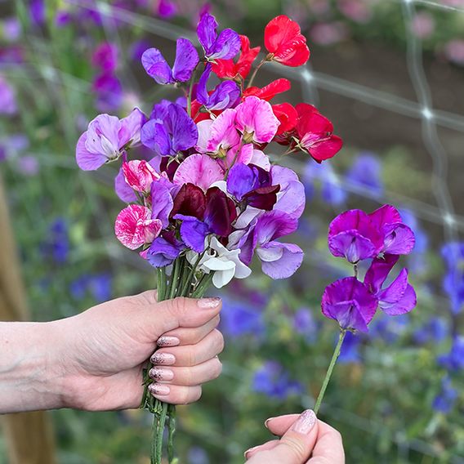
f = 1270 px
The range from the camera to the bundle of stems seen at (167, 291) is 92.9 centimeters.
